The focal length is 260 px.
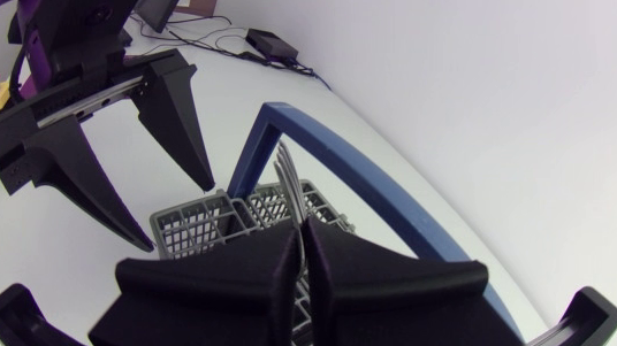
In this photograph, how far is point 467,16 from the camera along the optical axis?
46.0cm

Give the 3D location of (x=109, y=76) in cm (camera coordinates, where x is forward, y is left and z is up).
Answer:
(11.4, 11.8, 5.5)

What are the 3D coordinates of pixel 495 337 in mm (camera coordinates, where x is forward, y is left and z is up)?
(30, -33, -30)

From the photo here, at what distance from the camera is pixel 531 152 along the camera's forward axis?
41.3 centimetres

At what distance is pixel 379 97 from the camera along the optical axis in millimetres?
714

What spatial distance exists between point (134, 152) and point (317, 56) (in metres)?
0.742

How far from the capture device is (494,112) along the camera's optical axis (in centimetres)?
47.0

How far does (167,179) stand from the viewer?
32.6cm

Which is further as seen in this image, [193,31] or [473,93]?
[193,31]

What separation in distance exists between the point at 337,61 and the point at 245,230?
779mm

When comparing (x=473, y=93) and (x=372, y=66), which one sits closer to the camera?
(x=473, y=93)

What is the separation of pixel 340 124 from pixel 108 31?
0.606 metres

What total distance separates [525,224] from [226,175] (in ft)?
2.062

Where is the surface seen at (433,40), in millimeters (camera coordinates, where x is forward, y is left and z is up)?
(551, -322, 332)

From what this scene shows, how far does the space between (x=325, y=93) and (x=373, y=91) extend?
0.159 m

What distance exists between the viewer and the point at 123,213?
0.098 meters

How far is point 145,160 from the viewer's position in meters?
0.333

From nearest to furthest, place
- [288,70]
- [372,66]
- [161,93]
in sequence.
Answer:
[161,93] < [372,66] < [288,70]

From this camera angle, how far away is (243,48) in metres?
0.871

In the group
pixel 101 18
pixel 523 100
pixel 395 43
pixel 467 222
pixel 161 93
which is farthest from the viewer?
pixel 395 43

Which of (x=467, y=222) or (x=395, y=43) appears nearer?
(x=467, y=222)

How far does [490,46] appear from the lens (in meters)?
0.439

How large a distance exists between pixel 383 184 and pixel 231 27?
4.261 ft
